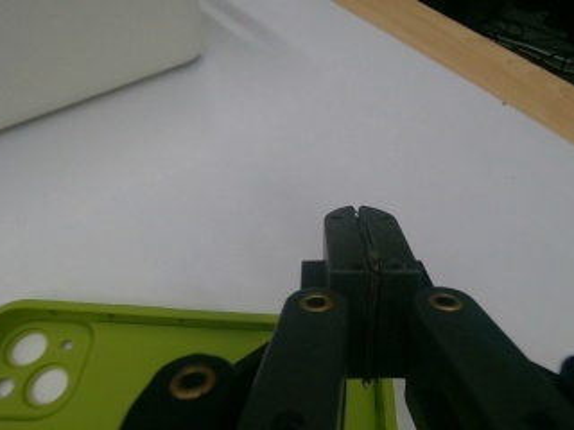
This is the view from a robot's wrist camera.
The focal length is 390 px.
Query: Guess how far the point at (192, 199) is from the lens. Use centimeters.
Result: Close to 20.1 cm.
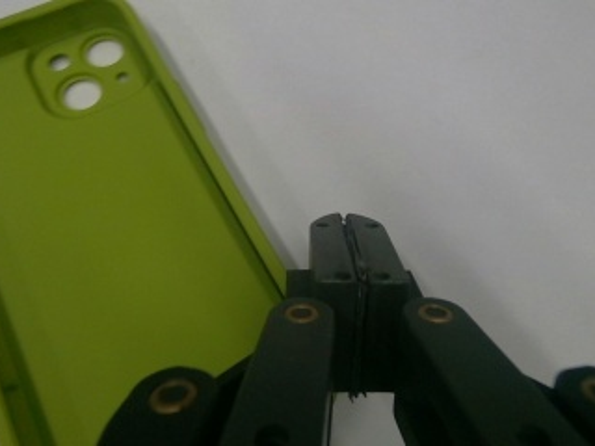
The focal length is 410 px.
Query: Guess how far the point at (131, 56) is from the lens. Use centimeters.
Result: Close to 14.2 cm.
